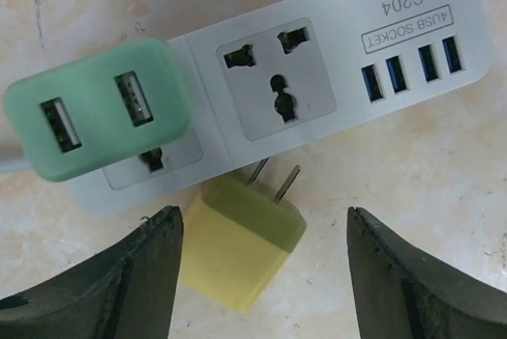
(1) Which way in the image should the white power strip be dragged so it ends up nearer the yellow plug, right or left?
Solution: Left
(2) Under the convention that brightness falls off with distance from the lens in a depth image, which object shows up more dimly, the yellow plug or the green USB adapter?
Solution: The yellow plug
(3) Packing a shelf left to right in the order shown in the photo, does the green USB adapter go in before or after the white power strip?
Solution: Before
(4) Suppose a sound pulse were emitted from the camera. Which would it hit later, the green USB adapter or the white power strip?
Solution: The white power strip
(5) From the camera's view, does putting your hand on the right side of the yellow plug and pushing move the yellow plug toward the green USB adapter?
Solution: Yes
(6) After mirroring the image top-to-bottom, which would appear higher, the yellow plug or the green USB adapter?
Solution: The yellow plug
